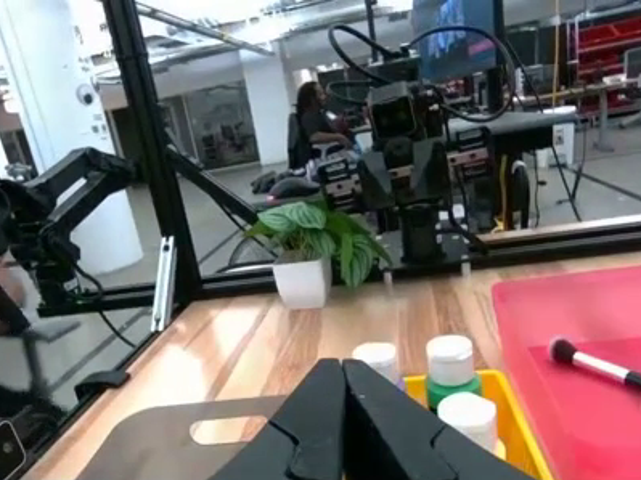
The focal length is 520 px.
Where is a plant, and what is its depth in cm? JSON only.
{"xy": [315, 231], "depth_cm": 64.9}
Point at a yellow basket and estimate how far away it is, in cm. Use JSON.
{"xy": [522, 435], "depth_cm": 29.6}
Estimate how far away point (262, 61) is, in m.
4.43
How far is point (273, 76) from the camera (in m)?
4.48
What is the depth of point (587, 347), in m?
0.48
